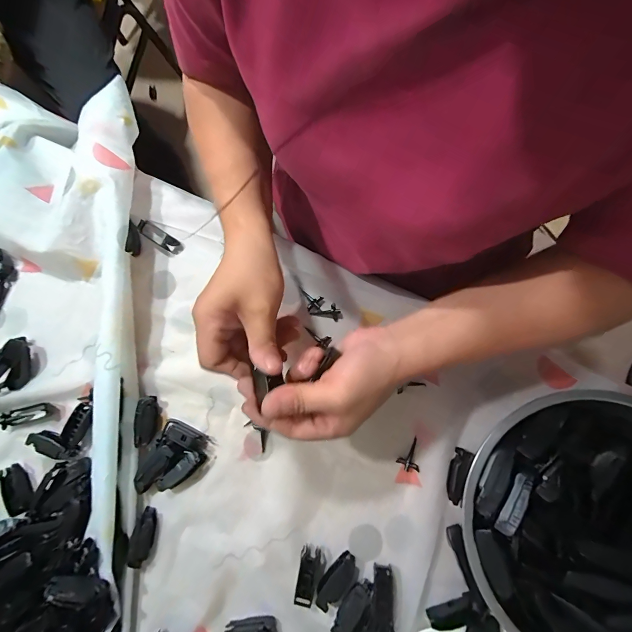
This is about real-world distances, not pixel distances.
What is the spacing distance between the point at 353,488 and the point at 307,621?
0.121 m

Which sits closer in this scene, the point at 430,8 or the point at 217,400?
the point at 430,8

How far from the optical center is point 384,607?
286mm

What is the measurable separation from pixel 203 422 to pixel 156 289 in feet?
0.506

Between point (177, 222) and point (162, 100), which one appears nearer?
point (177, 222)

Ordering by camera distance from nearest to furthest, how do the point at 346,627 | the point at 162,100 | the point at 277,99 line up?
the point at 277,99 → the point at 346,627 → the point at 162,100

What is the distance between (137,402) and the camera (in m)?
0.336

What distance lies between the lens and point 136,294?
363 mm

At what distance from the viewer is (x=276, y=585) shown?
0.298m

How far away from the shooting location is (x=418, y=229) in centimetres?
21.7

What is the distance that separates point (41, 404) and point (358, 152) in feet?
1.308

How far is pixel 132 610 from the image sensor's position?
1.017ft

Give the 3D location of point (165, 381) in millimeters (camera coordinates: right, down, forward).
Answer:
(-161, 70, 347)

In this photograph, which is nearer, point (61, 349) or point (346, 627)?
point (346, 627)

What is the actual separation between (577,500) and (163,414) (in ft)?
1.226

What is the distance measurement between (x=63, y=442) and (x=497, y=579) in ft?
1.343

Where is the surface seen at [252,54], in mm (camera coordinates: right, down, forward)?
(-39, -162, 201)

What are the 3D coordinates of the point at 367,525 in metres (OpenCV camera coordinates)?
(0.050, 0.201, 0.311)

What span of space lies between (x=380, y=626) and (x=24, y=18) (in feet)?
3.115

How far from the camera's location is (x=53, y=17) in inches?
21.82

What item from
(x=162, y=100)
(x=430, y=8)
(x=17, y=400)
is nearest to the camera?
(x=430, y=8)

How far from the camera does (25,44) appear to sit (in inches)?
21.02

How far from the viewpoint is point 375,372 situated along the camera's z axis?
8.83 inches
